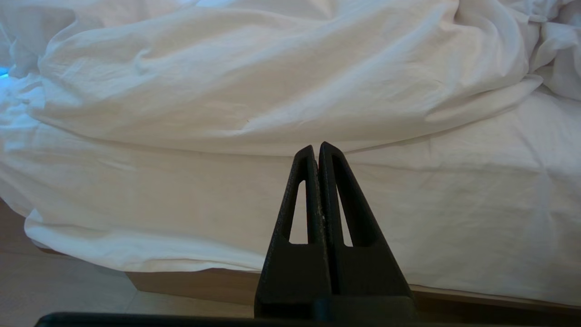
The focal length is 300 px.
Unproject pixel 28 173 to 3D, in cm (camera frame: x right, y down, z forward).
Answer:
(-44.0, 1.1, 49.1)

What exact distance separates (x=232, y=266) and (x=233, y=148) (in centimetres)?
22.9

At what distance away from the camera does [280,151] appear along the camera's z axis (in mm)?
364

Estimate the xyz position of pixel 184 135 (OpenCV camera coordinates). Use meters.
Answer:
(-0.132, -0.038, 0.365)

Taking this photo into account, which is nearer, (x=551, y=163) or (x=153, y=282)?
(x=551, y=163)

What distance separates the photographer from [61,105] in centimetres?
38.8

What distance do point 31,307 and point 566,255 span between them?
46.19 inches

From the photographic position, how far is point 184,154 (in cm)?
40.7

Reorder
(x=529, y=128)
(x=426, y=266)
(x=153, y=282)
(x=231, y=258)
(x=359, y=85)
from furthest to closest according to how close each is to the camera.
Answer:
(x=153, y=282), (x=231, y=258), (x=426, y=266), (x=529, y=128), (x=359, y=85)

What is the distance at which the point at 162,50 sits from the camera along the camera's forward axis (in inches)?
14.07

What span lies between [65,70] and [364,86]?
375 millimetres

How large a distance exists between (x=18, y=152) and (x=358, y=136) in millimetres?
538

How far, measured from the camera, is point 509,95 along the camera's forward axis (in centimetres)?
36.8

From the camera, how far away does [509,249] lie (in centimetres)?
39.0

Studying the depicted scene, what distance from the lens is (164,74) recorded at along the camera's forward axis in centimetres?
34.6

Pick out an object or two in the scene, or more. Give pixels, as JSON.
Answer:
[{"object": "bed", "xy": [190, 276]}]

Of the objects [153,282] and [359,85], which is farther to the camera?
[153,282]

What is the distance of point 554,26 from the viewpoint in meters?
0.387
